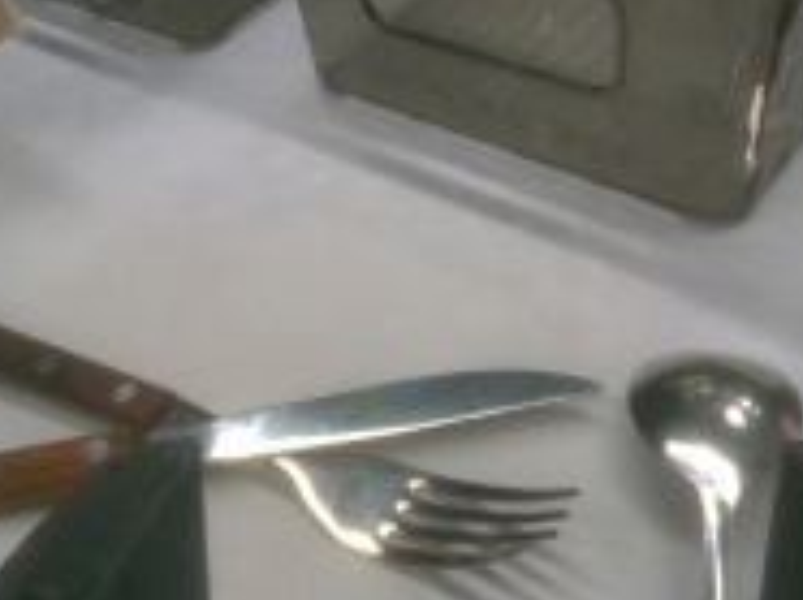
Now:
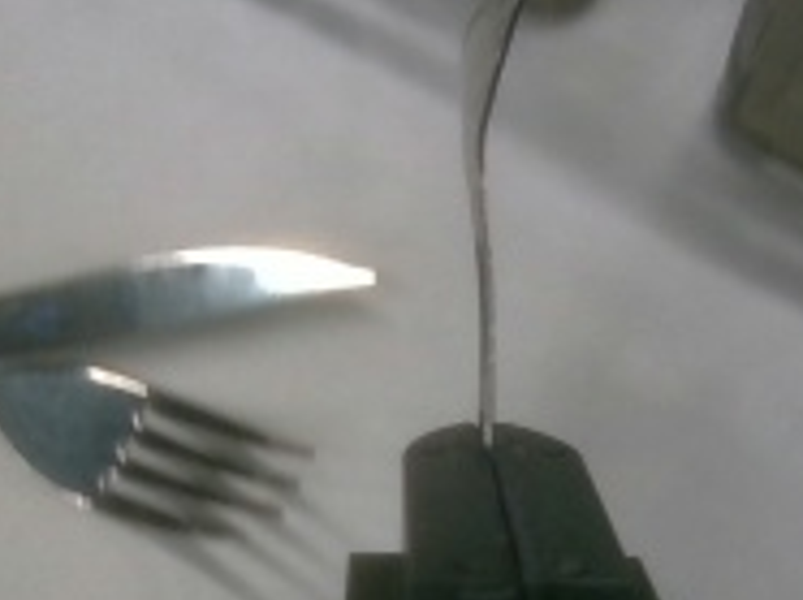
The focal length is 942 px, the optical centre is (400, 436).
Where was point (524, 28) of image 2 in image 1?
[698, 230]
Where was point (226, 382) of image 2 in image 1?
[480, 467]
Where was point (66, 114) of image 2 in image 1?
[346, 289]
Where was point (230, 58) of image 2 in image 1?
[471, 253]
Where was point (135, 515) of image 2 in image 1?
[410, 562]
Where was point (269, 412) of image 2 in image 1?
[520, 483]
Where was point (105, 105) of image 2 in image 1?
[376, 283]
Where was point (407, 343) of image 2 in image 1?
[626, 440]
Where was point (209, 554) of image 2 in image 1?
[470, 590]
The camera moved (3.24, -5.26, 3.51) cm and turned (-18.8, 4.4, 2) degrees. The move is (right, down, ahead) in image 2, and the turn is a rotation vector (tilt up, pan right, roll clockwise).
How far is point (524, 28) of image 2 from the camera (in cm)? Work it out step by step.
Match in image 1: (698, 230)
Lens distortion: small
With the camera's turn undone = (698, 230) rotated by (18.8, -4.4, -2) degrees = (641, -135)
Shift in y = -135 − 28 = -163 px
Pixels from centre = -135 − 436 = -571 px
Depth = (focal length × move down − pixels from centre × move ahead) / shift = (942 × (-5.26) − (-571) × 3.51) / (-163) = (-4954.92 − (-2004.21)) / (-163) = -2950.71 / (-163) = 18.1 cm
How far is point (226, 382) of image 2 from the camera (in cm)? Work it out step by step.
Match in image 1: (480, 467)
Lens distortion: small
With the camera's turn undone = (480, 467) rotated by (18.8, -4.4, -2) degrees = (404, 148)
Shift in y = 148 − 382 = -234 px
Pixels from centre = 148 − 436 = -288 px
Depth = (focal length × move down − pixels from centre × move ahead) / shift = (942 × (-5.26) − (-288) × 3.51) / (-234) = (-4954.92 − (-1010.88)) / (-234) = -3944.04 / (-234) = 16.9 cm
